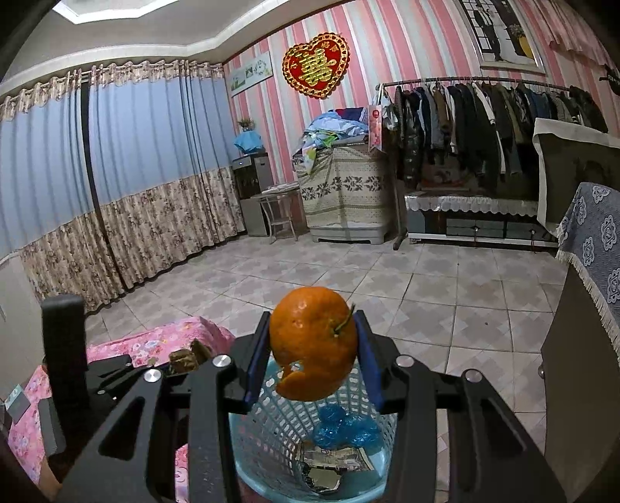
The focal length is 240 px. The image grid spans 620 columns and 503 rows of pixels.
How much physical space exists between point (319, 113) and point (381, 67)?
0.84 m

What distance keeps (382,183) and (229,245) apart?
192.0 cm

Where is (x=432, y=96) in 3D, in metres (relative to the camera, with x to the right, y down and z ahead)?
(0.861, -1.125, 1.261)

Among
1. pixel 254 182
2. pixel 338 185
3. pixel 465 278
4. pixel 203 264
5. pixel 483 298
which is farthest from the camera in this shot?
pixel 254 182

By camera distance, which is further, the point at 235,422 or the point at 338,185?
the point at 338,185

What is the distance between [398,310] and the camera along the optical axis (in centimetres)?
113.4

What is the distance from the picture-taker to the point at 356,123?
1755mm

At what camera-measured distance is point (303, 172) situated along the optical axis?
6.828 feet

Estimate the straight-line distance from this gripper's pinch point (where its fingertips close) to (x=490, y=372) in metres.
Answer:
0.94

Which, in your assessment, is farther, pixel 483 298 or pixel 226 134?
pixel 226 134

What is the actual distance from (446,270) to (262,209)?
210.6cm

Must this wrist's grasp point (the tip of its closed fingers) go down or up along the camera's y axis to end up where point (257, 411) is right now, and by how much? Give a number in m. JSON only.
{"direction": "down", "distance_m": 0.189}

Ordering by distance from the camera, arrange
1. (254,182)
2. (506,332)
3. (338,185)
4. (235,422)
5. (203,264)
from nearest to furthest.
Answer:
(235,422)
(506,332)
(338,185)
(203,264)
(254,182)

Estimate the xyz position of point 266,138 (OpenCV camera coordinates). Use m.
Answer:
(-0.550, -1.440, 2.690)

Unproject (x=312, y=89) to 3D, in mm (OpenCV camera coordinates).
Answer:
(19, -1763, 2113)

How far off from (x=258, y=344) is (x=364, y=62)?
256.1 cm

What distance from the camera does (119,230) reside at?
6.061 ft

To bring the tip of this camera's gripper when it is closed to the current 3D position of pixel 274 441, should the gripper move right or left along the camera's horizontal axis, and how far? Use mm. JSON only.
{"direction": "left", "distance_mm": 60}

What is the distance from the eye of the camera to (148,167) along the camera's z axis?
2.03m

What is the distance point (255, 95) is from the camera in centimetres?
248.2

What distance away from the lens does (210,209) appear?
8.994 ft

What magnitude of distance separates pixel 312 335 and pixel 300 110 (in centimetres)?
274.1

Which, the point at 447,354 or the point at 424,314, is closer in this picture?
the point at 447,354

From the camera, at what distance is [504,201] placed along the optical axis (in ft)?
4.25

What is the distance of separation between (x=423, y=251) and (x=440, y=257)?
0.540 feet

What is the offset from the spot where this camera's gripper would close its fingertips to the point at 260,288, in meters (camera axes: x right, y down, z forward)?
(-0.358, 0.207, 1.512)

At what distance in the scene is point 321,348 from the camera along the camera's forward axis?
0.322ft
